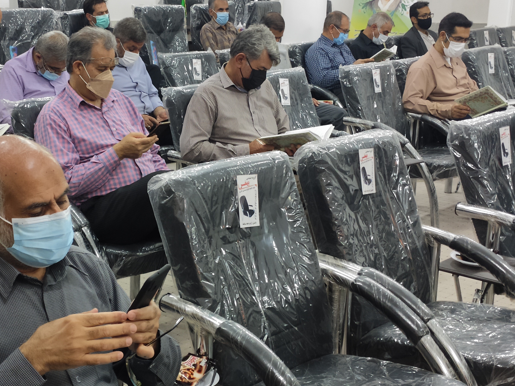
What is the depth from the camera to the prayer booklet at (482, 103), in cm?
555.3
